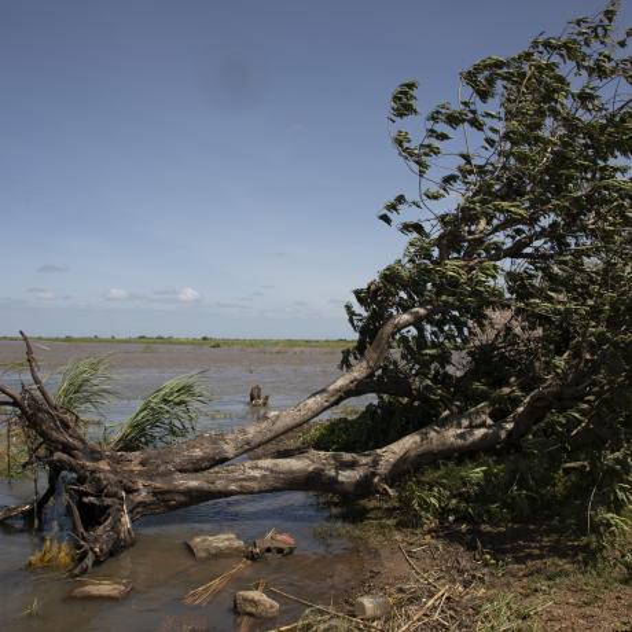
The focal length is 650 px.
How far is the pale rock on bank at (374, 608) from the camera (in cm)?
579.7
